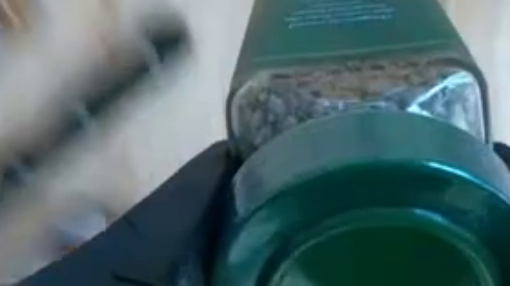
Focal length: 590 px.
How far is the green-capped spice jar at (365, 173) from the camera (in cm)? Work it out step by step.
Physical span ≈ 3.5 cm
Edges: (235, 173), (509, 173)
Span in pixels = 509 - 235 = 274 px
Distance = focal length · physical span / span in pixels = 590 · 3.5 / 274 = 7.5 cm
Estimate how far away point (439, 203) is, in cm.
7.0
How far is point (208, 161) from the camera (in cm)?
9.6
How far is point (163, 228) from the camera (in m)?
0.07
